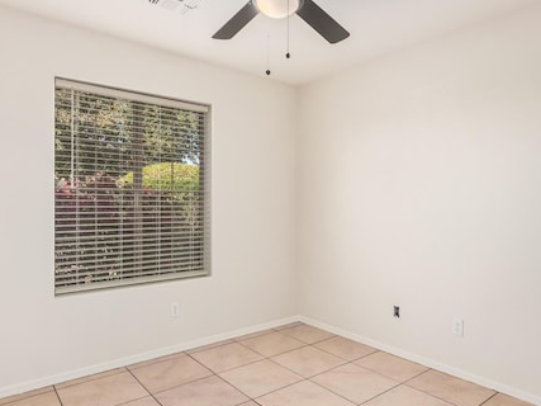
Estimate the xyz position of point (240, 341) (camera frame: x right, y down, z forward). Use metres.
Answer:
(-0.28, 1.30, 3.70)

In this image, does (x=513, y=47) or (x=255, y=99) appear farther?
(x=255, y=99)

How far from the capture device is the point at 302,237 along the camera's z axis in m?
4.30

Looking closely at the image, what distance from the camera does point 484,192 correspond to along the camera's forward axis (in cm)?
279

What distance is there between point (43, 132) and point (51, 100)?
9.2 inches

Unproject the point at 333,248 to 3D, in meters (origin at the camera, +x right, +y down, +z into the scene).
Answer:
(0.64, 0.45, 3.96)

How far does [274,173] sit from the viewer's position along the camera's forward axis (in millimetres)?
4165

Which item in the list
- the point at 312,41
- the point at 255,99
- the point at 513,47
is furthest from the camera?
the point at 255,99

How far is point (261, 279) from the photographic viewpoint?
4.06 m

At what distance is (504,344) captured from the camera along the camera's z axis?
267cm

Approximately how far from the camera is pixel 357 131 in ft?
12.2

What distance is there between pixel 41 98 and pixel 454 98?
299 cm

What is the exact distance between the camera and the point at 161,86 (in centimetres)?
338

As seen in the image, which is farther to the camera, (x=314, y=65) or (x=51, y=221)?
(x=314, y=65)

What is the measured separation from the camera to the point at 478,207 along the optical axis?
2.83m

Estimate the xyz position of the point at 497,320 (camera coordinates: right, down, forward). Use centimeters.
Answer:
(158, 82, 272)

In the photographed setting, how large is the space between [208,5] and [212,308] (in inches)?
99.0

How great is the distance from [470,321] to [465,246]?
55 cm

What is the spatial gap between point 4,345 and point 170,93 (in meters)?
2.23

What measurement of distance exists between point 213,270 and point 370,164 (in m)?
1.75

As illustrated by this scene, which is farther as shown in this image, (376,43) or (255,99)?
(255,99)

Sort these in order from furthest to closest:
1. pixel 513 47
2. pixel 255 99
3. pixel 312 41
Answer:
pixel 255 99, pixel 312 41, pixel 513 47

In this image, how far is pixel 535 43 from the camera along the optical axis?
2546 mm
